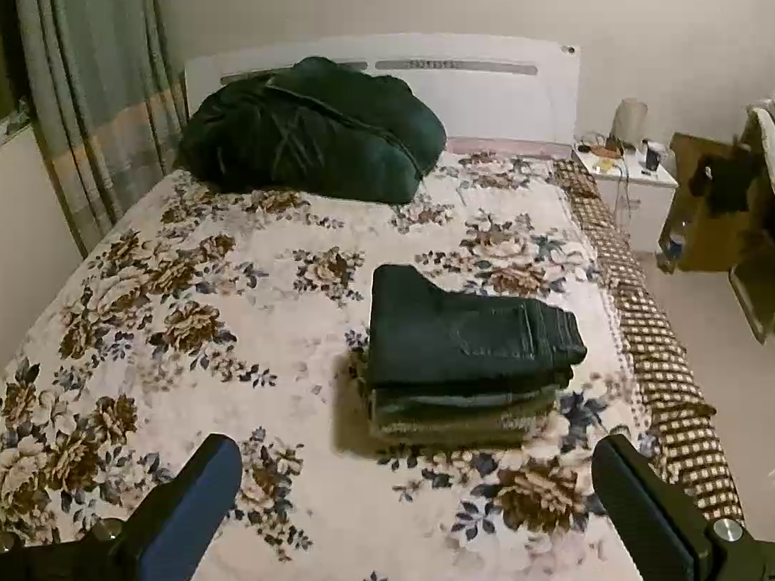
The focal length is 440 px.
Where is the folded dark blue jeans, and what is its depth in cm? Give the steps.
Location: (468, 337)
Opposite edges: (370, 327), (582, 340)
Size in pixels = sqrt((582 - 370)**2 + (340 - 327)**2) = 212 px
Real size ~ 33.5 cm
Distance from the camera = focal length * real size / size in pixels = 440 * 33.5 / 212 = 69.5 cm
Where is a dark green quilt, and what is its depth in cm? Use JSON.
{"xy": [312, 139], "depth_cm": 132.2}
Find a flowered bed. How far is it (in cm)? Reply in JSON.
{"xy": [142, 340], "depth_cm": 87.0}
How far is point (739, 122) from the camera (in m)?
1.724
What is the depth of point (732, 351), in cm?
156.5
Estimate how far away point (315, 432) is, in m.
0.724
